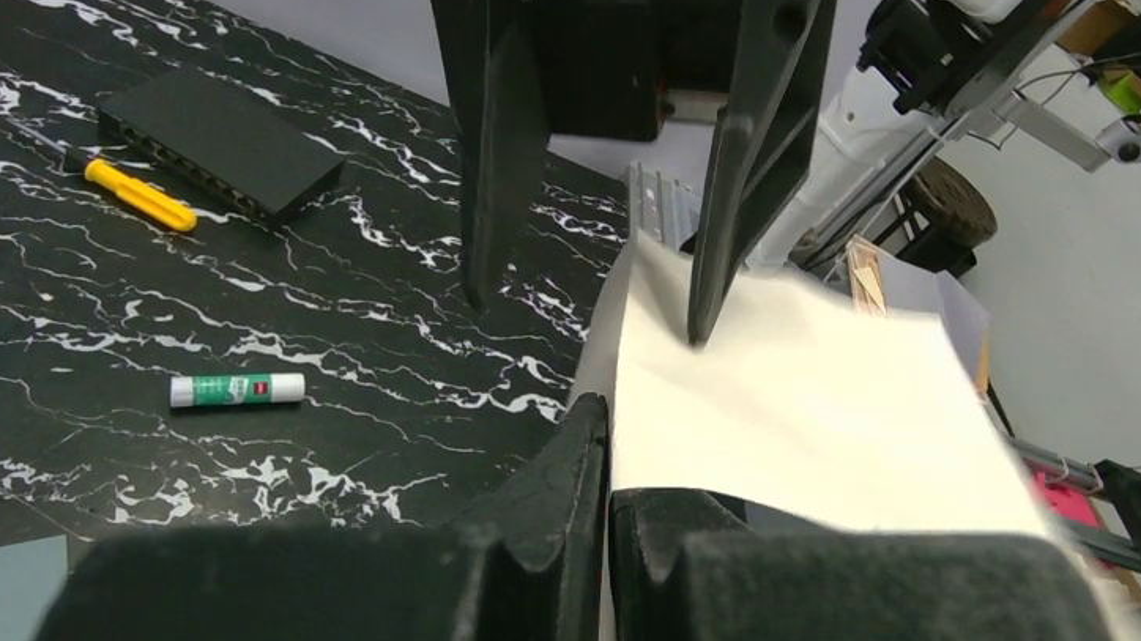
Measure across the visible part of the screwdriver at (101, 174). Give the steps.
Real size ≈ 15.9 cm
Edges: (8, 122), (194, 226)
Size in the image = √((194 − 8)² + (226 − 122)²) = 213 px
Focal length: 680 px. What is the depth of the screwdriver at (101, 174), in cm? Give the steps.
Depth = focal length × real size ÷ size in the image = 680 × 15.9 ÷ 213 = 50.8 cm
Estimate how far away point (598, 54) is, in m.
0.207
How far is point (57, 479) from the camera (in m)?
0.392
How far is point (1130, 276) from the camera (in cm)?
223.3
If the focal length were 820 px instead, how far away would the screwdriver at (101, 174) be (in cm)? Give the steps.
Depth = focal length × real size ÷ size in the image = 820 × 15.9 ÷ 213 = 61.2 cm
